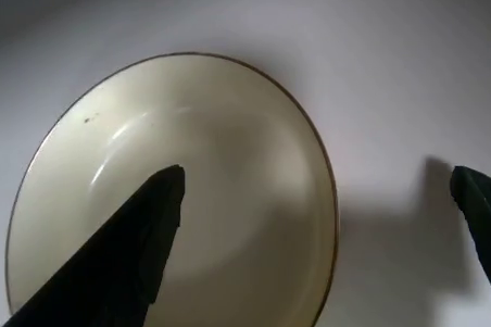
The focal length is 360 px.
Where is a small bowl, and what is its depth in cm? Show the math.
Position in the image: (198, 196)
Edges: (36, 154), (333, 266)
Apparent size = √((333 - 36)² + (266 - 154)²) = 317 px
Actual size ≈ 14.7 cm
Depth = focal length · actual size / apparent size = 360 · 14.7 / 317 = 16.7 cm
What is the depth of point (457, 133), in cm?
15.8
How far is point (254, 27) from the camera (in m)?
0.205
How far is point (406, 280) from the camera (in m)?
0.151
